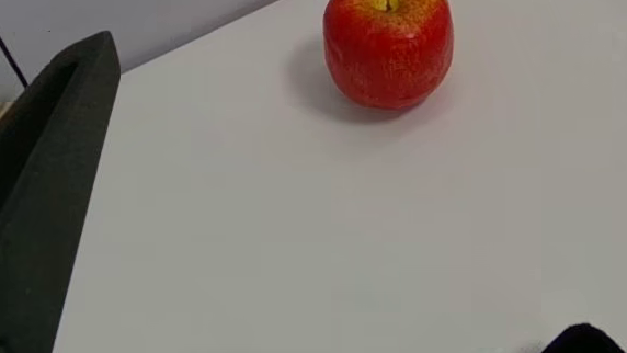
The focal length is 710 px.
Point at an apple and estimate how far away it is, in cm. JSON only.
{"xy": [382, 49], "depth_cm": 39.5}
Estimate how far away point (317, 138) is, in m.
0.437
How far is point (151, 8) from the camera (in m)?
0.476
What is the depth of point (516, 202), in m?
0.392
